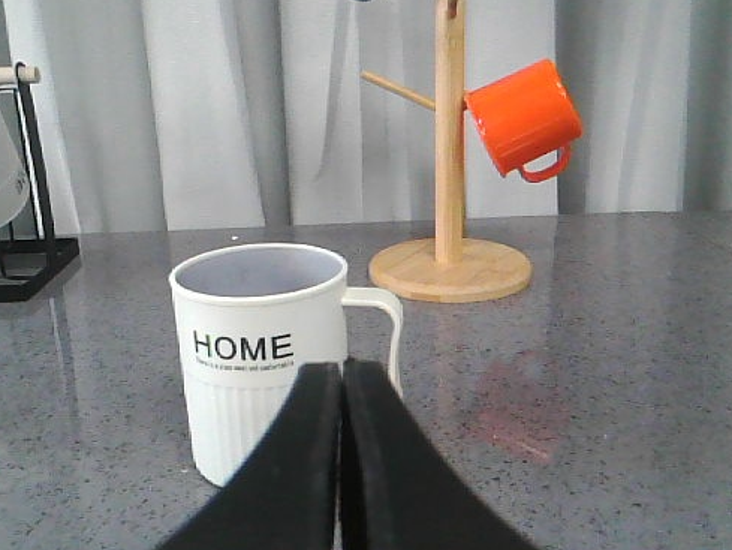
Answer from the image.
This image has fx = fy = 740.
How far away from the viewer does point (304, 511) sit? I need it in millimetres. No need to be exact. approx. 74 millimeters
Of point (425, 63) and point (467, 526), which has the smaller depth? point (467, 526)
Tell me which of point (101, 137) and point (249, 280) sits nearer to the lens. point (249, 280)
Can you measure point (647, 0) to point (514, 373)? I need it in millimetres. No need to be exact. approx. 455 millimeters
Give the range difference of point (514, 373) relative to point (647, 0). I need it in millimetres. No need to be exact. approx. -264 millimeters
